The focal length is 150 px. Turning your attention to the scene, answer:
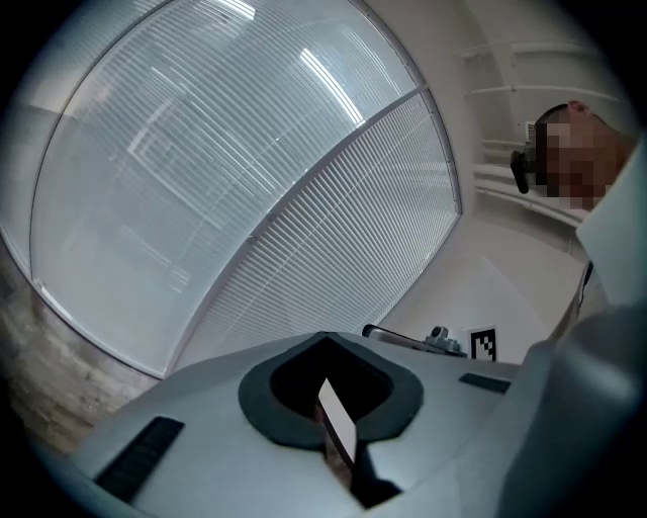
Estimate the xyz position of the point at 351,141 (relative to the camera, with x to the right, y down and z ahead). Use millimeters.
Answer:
(106, -465, 514)

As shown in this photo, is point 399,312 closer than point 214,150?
No

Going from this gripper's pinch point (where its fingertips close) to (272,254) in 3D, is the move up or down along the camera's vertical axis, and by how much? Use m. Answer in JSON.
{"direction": "up", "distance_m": 0.068}

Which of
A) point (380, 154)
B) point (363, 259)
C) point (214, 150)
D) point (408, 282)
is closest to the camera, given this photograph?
point (214, 150)

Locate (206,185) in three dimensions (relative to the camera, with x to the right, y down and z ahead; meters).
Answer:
(-0.384, -0.237, 0.398)

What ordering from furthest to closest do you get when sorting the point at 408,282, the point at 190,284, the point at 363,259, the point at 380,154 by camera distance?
1. the point at 408,282
2. the point at 363,259
3. the point at 380,154
4. the point at 190,284

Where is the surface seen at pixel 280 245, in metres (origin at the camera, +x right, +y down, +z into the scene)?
(-0.174, -0.051, 0.590)

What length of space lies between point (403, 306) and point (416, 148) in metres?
1.169

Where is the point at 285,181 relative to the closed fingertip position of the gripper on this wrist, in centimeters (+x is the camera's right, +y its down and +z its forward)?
(-14.7, -32.8, 39.4)

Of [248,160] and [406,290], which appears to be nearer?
[248,160]

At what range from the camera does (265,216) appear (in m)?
0.495

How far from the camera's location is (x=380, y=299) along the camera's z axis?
3.400 feet

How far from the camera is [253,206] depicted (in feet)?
1.610

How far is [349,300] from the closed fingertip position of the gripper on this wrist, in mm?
822

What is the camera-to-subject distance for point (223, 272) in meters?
0.514

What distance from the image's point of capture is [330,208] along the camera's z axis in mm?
620

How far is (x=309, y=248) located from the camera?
0.651 metres

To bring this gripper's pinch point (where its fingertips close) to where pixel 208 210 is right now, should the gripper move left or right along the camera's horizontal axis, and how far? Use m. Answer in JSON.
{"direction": "left", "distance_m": 0.397}

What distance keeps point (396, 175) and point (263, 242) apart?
725mm

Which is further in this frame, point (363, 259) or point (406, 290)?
point (406, 290)

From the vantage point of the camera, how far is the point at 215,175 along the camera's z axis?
1.309 ft

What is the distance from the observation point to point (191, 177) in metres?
0.364

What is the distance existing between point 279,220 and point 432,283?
4.512 ft

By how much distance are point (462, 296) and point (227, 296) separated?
1650 millimetres

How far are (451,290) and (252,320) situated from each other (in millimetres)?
1510

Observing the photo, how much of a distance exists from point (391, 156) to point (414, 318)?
126.0cm

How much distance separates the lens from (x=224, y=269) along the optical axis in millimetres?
511
